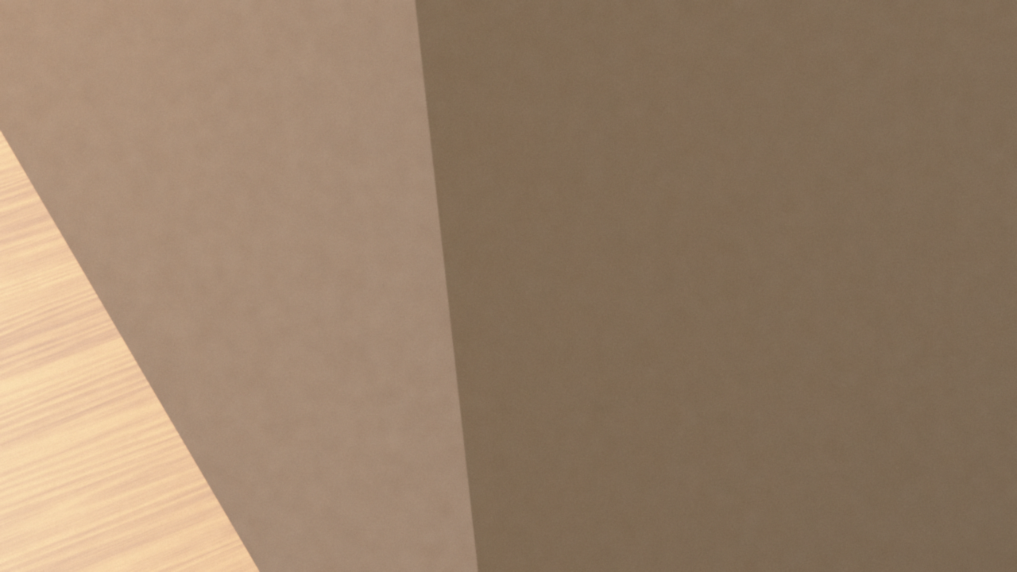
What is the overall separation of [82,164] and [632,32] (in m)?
0.24

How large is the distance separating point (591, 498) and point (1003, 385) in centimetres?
6.1

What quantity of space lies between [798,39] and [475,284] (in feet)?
0.16

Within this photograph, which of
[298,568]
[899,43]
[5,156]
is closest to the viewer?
[899,43]

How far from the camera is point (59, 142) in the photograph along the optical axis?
55.1 centimetres

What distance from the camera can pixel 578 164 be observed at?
31.9 centimetres

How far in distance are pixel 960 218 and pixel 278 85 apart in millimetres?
93

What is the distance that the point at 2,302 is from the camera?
0.56 m

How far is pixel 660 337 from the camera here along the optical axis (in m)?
0.34

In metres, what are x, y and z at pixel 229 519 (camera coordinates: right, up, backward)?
(-0.051, -0.042, -0.495)

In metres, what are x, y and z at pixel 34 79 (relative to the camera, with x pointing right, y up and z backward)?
(-0.097, 0.042, -0.558)

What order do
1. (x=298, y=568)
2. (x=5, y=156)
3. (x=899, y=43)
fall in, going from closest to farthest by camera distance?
(x=899, y=43) → (x=298, y=568) → (x=5, y=156)

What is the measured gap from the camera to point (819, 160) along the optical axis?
0.33 metres

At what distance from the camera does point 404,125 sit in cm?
31.7

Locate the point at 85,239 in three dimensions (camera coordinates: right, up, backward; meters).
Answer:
(-0.087, 0.009, -0.556)

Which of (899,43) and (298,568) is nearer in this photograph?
(899,43)

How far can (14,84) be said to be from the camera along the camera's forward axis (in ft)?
1.92

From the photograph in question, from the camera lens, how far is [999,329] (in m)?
0.36

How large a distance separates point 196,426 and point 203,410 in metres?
0.01

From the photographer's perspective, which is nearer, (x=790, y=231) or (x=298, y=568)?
(x=790, y=231)

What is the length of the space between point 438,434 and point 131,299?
19.5 cm

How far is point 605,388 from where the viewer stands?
0.34 m
